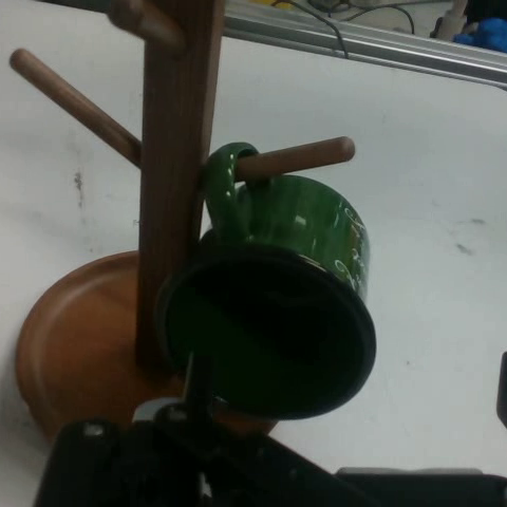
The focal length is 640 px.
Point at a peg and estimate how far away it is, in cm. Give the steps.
Location: (293, 158)
Edge pixels: (237, 171), (355, 147)
Size in the image = sqrt((355 - 237)**2 + (171 - 147)**2) = 120 px
Real size ~ 4.8 cm
Distance from the camera = focal length * real size / size in the image = 640 * 4.8 / 120 = 25.6 cm
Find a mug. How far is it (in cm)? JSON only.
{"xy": [273, 316], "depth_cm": 30.6}
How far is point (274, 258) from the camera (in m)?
0.242
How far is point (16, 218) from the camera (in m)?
0.433
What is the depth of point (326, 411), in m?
0.269
